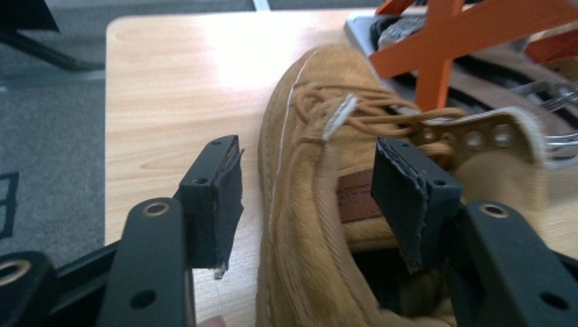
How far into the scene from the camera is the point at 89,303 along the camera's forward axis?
6.4 cm

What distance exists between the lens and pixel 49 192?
823 mm

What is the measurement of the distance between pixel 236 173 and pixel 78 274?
49 mm

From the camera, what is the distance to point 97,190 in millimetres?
848

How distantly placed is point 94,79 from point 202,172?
3.918 feet

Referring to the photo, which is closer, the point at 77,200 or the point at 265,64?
the point at 265,64

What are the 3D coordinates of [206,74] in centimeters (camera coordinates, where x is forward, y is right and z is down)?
(30.4, -8.5, -9.2)

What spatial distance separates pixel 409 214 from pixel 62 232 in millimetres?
955

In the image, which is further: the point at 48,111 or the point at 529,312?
the point at 48,111

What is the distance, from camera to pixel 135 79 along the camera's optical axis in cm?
28.8

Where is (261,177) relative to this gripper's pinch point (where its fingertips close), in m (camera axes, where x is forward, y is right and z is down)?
(0.140, -0.028, 0.017)

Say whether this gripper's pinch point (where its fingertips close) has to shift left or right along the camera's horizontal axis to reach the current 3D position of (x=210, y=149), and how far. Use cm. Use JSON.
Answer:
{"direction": "left", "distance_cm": 3.0}

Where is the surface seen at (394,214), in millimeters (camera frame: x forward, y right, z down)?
(96, 34, 17)

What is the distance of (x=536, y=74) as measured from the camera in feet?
1.023

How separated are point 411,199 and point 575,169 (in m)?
0.360

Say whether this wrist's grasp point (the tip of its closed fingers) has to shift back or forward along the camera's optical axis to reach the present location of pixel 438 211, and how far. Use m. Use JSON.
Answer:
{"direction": "back", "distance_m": 0.029}

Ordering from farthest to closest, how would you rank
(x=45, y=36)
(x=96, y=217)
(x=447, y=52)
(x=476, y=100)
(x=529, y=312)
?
(x=45, y=36) → (x=96, y=217) → (x=476, y=100) → (x=447, y=52) → (x=529, y=312)

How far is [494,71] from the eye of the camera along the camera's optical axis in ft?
1.072

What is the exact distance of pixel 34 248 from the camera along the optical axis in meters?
0.751

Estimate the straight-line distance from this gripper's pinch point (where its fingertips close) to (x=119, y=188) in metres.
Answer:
0.186

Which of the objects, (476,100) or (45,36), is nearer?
(476,100)

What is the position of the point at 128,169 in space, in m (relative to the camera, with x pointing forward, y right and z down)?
(0.240, -0.130, 0.005)

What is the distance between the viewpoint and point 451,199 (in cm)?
7.7

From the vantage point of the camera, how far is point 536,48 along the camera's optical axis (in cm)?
38.5

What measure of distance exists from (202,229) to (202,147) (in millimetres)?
189

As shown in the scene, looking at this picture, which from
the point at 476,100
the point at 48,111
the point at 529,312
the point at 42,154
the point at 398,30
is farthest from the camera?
the point at 48,111

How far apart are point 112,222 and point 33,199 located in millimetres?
825
